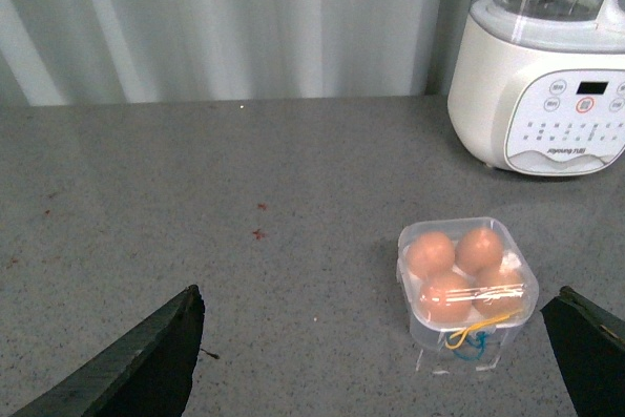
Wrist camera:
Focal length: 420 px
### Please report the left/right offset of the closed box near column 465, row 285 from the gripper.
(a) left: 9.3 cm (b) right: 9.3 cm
b

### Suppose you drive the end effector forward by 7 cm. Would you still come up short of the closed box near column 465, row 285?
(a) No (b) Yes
b

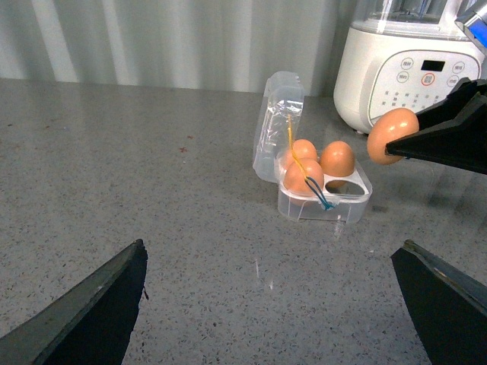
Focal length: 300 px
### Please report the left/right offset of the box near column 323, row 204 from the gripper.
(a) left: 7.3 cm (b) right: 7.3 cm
b

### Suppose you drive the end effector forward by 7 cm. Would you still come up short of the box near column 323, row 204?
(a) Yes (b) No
a

